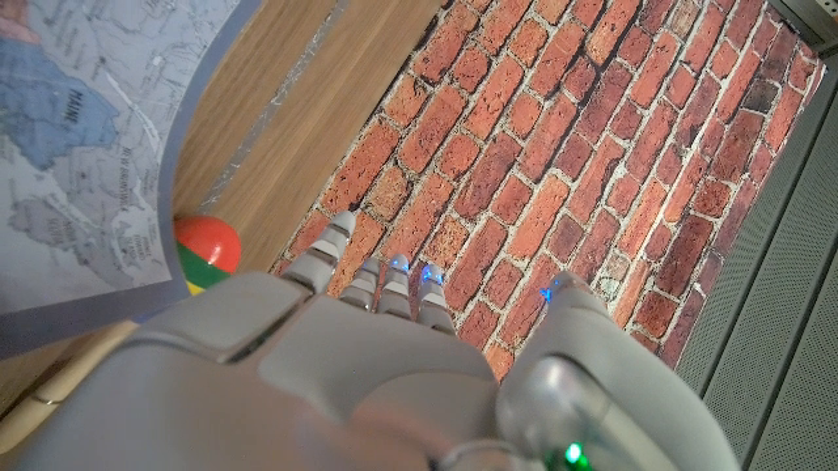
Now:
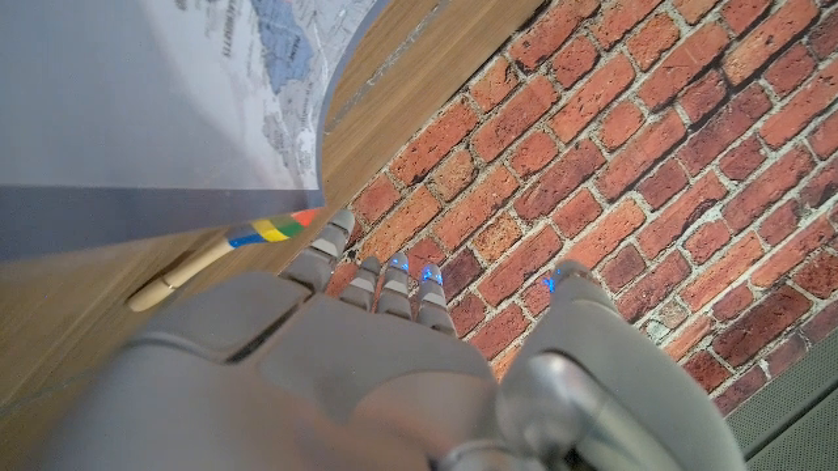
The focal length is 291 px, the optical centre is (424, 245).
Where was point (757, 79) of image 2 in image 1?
[614, 57]
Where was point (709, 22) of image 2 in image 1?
[566, 21]
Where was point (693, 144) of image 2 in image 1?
[585, 117]
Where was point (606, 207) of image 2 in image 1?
[535, 187]
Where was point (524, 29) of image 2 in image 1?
[420, 47]
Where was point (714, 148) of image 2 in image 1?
[602, 117]
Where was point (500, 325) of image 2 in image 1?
[472, 327]
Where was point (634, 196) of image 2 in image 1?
[554, 172]
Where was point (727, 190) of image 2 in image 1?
[624, 148]
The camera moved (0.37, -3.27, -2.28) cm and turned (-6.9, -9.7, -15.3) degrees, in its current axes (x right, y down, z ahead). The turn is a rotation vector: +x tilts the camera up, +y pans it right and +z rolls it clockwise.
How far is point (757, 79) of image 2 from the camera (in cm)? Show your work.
Match in image 1: (614, 57)
Lens distortion: small, but non-square pixels can throw off triangulation
Depth by eye: about 54.0 cm
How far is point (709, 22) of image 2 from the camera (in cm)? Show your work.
Match in image 1: (566, 21)
Lens distortion: small, but non-square pixels can throw off triangulation
Depth by eye: about 53.2 cm
